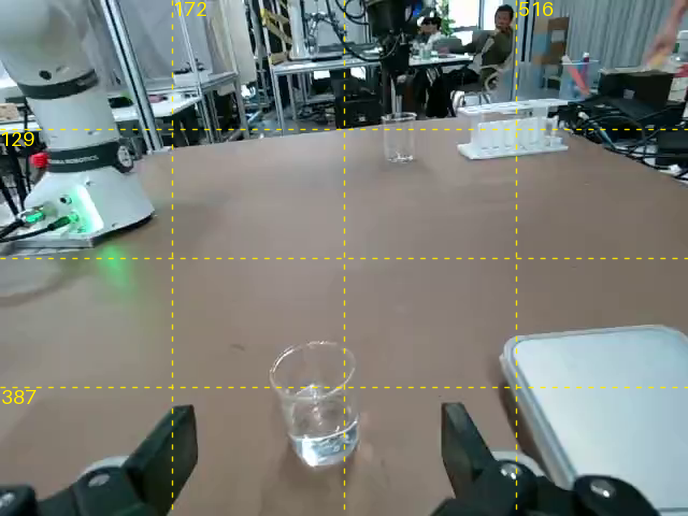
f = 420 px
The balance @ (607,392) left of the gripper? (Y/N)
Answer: N
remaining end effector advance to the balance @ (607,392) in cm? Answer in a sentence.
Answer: The approach-axis offset between the TCP and the balance @ (607,392) is 12.6 cm.
